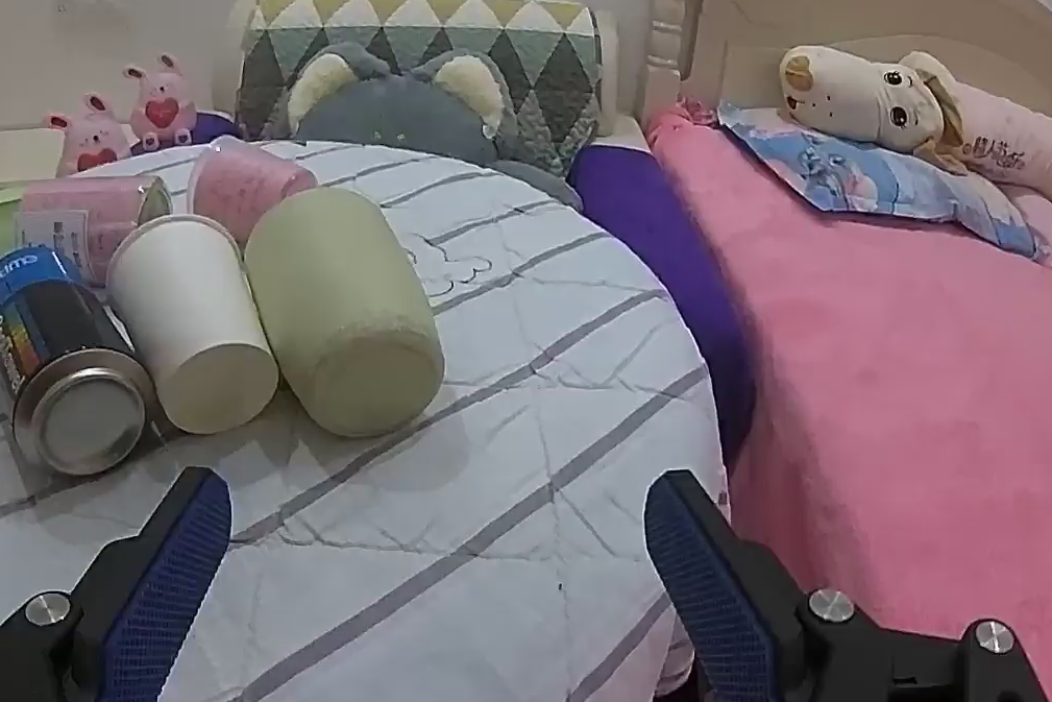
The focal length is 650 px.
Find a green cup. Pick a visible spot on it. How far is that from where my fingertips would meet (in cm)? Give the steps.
Where the fingertips would meet: at (439, 488), depth ~ 12.9 cm
Green cup: at (339, 295), depth ~ 25.5 cm
Ahead = object depth - fingertip depth = 25.5 - 12.9 = 12.6 cm
Right of the fingertips ~ -3.9 cm
Down from the fingertips ~ -4.3 cm
Total distance = sqrt(ahead**2 + right**2 + down**2) = sqrt(12.6**2 + (-3.9)**2 + (-4.3)**2) = 13.9 cm
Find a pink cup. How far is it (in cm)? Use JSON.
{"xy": [235, 182], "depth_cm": 38.7}
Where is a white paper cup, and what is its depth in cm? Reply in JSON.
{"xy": [182, 299], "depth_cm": 26.1}
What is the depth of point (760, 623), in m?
0.070
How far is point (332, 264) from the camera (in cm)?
26.8
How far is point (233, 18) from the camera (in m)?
1.138
